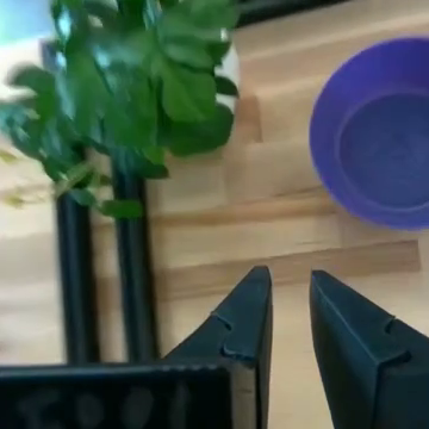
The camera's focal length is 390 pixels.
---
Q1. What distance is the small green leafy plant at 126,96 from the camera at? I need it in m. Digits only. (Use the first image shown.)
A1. 0.180

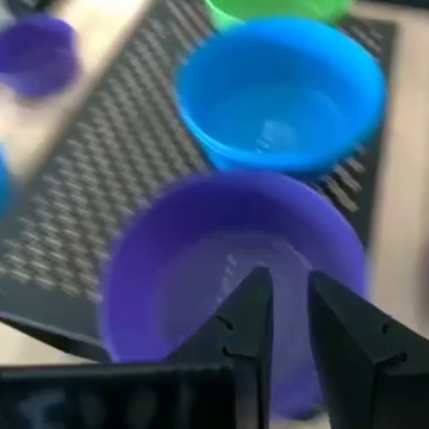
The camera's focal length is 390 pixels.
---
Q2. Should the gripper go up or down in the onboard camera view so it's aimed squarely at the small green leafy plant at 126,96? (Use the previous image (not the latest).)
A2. up

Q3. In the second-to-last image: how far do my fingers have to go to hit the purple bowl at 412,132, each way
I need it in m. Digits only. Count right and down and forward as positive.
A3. 0.097, -0.020, 0.177

